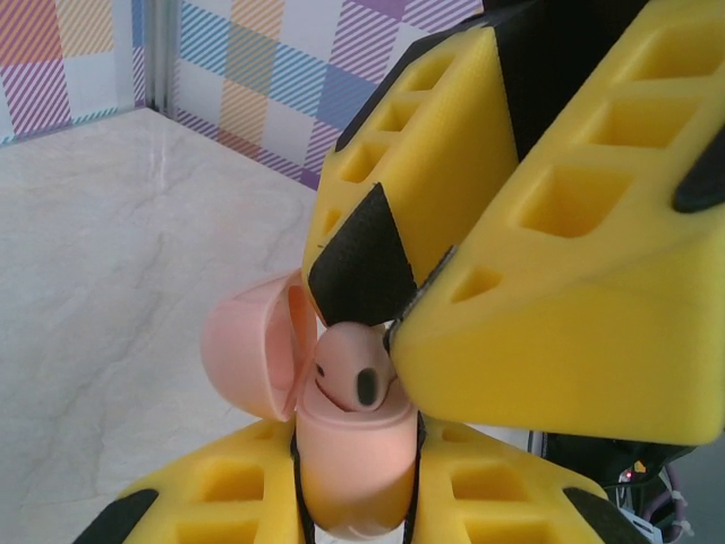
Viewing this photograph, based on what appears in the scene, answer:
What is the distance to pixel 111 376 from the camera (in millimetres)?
367

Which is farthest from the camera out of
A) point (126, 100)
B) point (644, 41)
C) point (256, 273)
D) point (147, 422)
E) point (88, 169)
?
point (126, 100)

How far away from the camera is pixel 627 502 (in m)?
0.42

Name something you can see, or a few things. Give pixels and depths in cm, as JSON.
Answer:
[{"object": "pale pinkish earbud", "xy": [354, 375], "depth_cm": 6.5}]

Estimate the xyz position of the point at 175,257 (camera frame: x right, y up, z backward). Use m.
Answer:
(-0.201, 0.017, -0.493)

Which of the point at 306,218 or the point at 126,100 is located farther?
the point at 126,100

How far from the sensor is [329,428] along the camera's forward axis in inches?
2.52

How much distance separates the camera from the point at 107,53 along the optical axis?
67.1 centimetres

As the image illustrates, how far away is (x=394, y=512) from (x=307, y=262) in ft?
0.14

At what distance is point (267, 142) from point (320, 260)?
74.8 centimetres

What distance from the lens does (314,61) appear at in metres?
0.67

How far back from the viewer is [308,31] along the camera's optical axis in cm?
65.0

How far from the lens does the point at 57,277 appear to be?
427 millimetres

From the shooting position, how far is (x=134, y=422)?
0.34 m

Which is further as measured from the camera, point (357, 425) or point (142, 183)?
point (142, 183)

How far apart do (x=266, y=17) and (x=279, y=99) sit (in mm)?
117

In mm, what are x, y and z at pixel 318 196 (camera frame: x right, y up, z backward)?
(-7, 15, -90)
